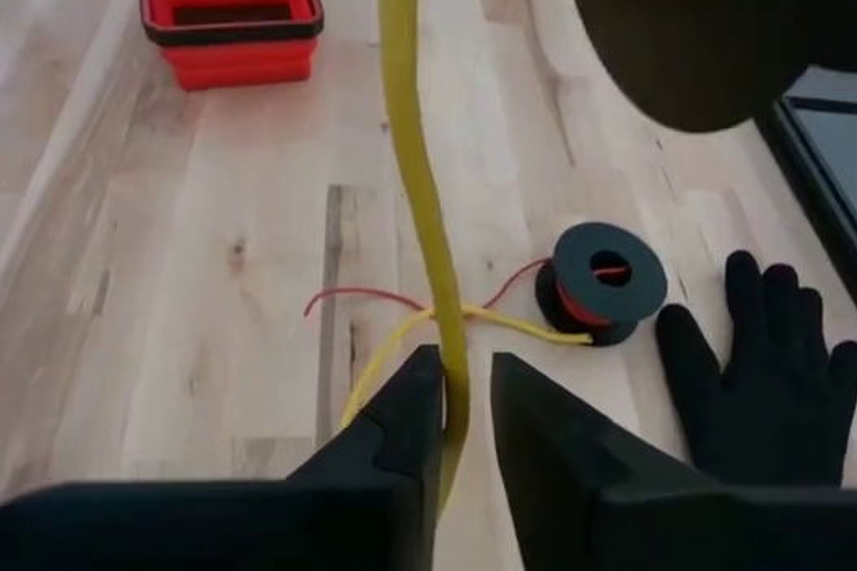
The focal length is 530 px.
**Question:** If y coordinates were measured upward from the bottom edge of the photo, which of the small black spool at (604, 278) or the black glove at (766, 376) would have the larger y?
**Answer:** The small black spool

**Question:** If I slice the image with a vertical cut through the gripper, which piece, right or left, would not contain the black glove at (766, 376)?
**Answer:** Left

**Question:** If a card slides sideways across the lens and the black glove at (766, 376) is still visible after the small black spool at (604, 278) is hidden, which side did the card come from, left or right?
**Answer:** Left

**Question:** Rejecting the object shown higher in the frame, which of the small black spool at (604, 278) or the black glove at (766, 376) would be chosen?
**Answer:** The black glove

